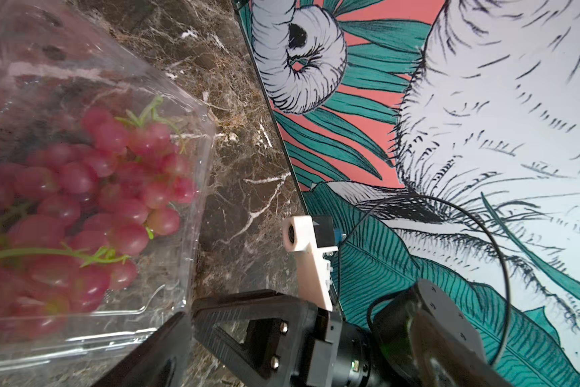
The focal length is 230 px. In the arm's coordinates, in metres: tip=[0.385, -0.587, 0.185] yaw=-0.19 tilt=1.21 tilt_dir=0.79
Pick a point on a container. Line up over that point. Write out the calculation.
Container: pixel (57, 69)
Spot straight below the gripper: (128, 314)
Offset right in the picture ≈ -0.094 m
Offset up in the picture ≈ 0.160 m
Picture right, in the arm's axes = (cos(yaw), sin(yaw)) = (cos(-0.19), sin(-0.19)) = (0.982, -0.189)
Picture up, in the arm's axes = (-sin(yaw), cos(yaw)) = (0.189, 0.982)
Move = offset right * picture right + offset up * picture up = -0.094 * (0.982, -0.189) + 0.160 * (0.189, 0.982) = (-0.062, 0.175) m
New position = tip + move = (0.385, -0.587) + (-0.062, 0.175) = (0.323, -0.412) m
Distance to move = sqrt((-0.062)^2 + 0.175^2) = 0.186 m
Lined up before the move (within 0.02 m)? 0.186 >= 0.02, so no
